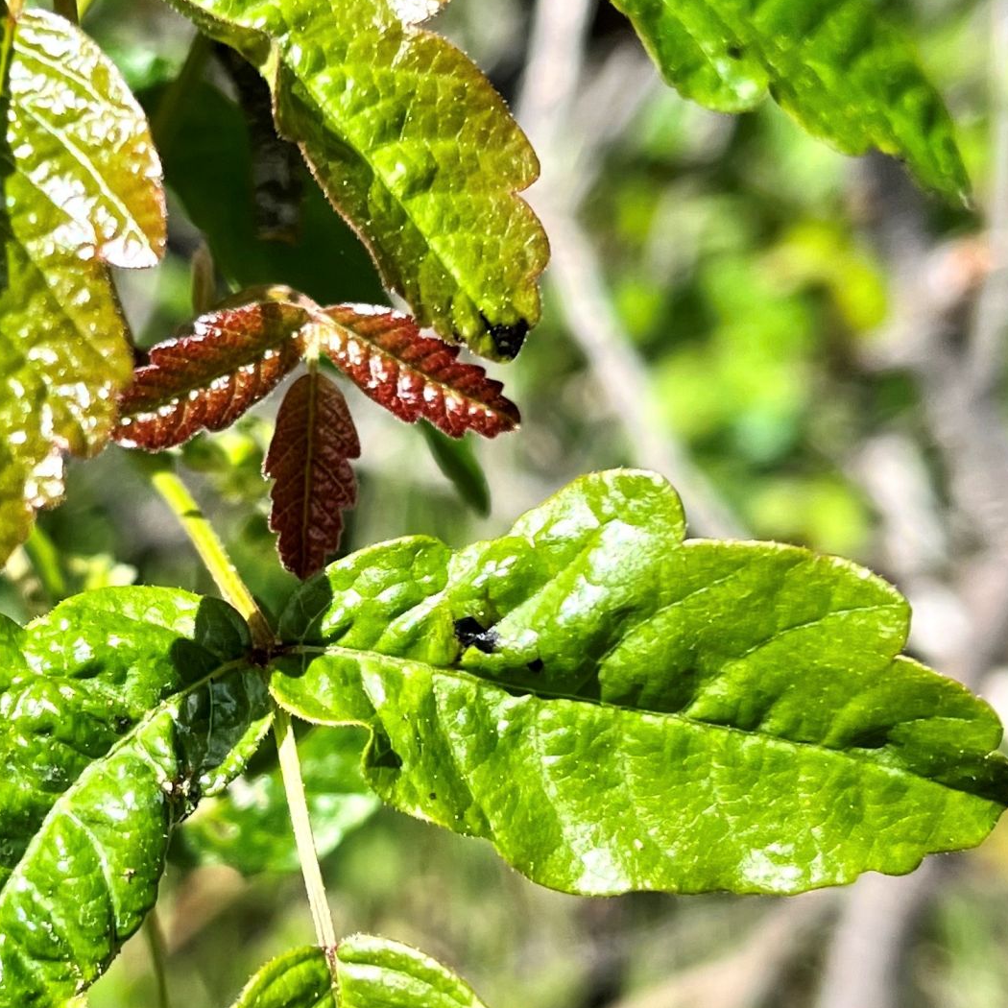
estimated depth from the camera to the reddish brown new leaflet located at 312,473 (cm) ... 15
